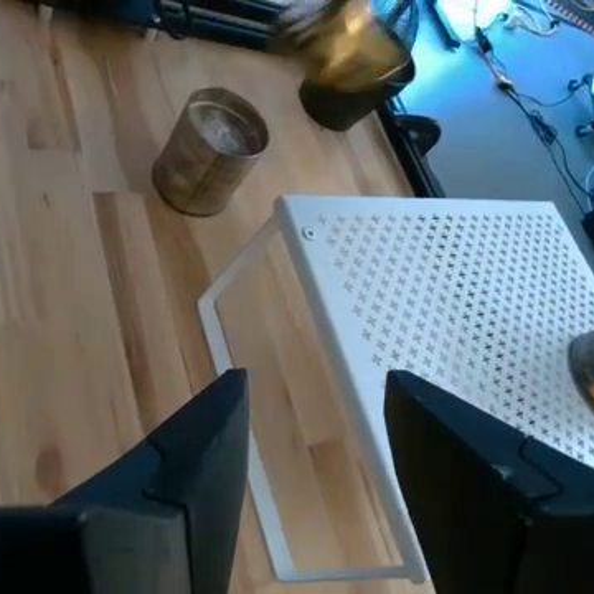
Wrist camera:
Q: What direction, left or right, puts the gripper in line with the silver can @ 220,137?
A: left
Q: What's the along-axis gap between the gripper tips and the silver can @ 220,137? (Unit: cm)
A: 37.4
